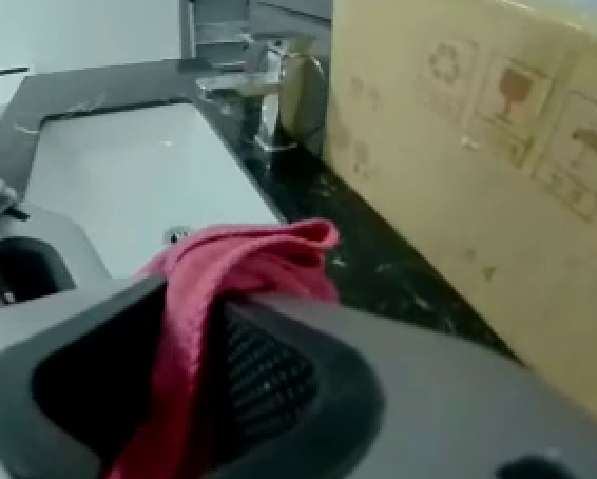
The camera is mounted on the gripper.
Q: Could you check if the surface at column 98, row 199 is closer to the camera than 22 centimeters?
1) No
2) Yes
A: 1) No
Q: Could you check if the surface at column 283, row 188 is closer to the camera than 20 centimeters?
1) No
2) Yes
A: 1) No
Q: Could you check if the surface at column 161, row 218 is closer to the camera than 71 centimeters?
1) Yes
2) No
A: 1) Yes
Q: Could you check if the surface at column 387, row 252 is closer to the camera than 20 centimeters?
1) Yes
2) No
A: 2) No
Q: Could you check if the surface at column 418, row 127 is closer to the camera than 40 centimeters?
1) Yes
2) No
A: 1) Yes
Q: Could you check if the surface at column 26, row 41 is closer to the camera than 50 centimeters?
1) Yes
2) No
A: 2) No
